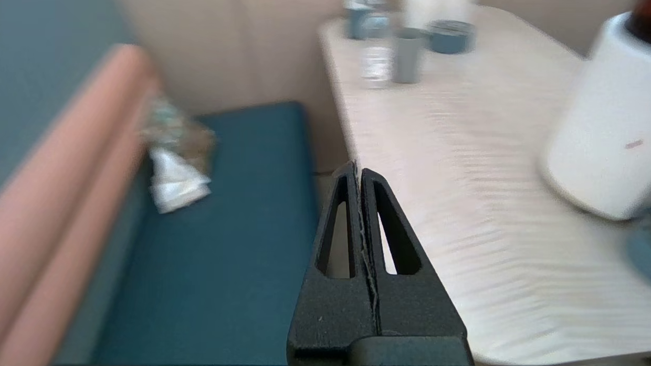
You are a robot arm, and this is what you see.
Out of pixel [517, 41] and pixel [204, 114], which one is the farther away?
pixel [204, 114]

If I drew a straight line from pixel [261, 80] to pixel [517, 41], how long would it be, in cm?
91.3 cm

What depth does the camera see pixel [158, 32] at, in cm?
120.5 cm

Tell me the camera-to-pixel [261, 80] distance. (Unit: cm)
139.6 cm

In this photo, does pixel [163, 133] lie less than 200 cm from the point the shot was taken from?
yes

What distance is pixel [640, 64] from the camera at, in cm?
39.3 cm

